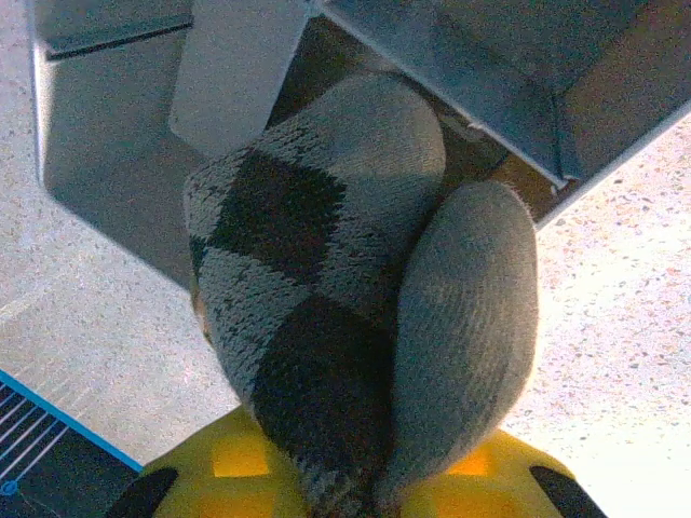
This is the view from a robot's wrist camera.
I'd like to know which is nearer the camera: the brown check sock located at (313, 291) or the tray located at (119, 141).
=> The brown check sock
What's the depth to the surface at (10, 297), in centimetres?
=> 43.3 cm
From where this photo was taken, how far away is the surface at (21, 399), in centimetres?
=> 63.0 cm
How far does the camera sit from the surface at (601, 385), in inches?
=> 9.2 in
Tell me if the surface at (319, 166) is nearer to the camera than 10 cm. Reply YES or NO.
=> YES
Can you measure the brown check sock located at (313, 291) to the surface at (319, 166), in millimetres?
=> 22 mm
